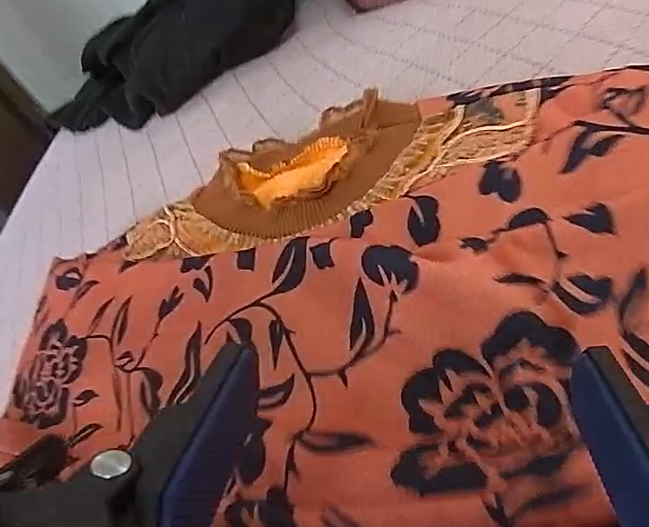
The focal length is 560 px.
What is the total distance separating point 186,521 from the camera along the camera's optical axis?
0.262 feet

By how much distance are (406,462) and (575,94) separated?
18.1 centimetres

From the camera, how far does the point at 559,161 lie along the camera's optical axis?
207 millimetres

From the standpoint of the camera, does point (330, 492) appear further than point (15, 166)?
No

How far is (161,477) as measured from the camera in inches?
3.15

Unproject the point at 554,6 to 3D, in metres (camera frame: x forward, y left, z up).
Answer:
(0.310, -0.147, 0.165)

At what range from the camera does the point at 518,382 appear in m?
0.16

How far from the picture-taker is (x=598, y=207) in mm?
180

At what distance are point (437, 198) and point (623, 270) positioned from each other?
96mm

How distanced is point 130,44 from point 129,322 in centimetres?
36.8

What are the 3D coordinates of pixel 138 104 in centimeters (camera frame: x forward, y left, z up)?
(52.7, 19.2, 15.5)

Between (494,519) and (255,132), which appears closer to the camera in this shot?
(494,519)

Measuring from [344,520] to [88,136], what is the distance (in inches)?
23.74

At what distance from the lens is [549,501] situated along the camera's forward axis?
0.13 metres

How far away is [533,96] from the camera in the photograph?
0.827 feet

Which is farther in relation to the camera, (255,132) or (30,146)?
(30,146)

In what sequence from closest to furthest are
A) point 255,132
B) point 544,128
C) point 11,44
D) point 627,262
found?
point 627,262 → point 544,128 → point 255,132 → point 11,44

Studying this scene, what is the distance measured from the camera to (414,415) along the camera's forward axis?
0.18m

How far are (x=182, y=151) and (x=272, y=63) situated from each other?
0.11 m

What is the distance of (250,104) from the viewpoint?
1.492 feet

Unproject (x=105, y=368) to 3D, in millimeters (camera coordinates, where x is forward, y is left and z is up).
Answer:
(297, 125, -61)

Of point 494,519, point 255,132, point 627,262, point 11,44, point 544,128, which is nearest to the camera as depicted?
point 494,519

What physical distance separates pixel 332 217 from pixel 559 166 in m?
0.12
